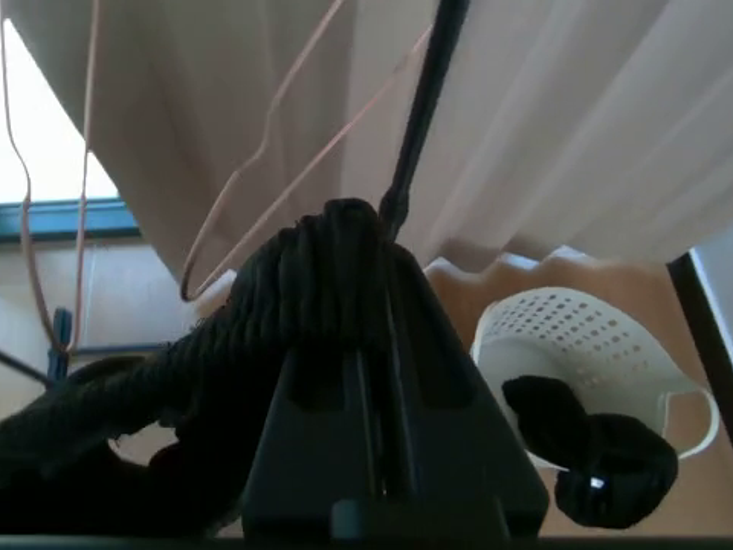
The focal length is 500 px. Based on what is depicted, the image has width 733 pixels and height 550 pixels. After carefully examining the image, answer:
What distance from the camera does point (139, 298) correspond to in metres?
1.349

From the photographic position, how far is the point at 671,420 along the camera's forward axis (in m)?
1.119

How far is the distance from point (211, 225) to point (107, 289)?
482 millimetres

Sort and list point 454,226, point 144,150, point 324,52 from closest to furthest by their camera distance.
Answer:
point 324,52 < point 144,150 < point 454,226

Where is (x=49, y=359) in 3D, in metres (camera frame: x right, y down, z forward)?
(-0.829, 0.222, 1.231)

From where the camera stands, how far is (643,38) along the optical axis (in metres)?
0.697

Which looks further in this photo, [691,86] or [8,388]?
[8,388]

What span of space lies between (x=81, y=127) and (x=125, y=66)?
0.121 m

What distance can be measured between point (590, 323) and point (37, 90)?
1337mm

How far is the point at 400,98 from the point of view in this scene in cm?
77.1

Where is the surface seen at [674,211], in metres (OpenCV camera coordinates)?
(0.732, -0.151, 1.239)

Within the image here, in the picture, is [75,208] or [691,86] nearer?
[691,86]

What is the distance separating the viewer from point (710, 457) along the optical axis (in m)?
1.356

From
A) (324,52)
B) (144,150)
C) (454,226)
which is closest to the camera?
(324,52)

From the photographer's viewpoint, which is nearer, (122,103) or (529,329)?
(122,103)

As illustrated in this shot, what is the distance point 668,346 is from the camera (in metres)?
1.464

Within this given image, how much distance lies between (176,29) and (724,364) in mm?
1515

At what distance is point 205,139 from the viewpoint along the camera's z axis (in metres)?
0.819

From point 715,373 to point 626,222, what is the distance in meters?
0.512

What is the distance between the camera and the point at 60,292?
132.9 centimetres

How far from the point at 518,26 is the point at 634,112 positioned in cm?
30.8

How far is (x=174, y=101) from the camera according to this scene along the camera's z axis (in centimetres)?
73.4

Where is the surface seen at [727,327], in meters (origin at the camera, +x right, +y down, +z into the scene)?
(0.941, 0.138, 1.366)
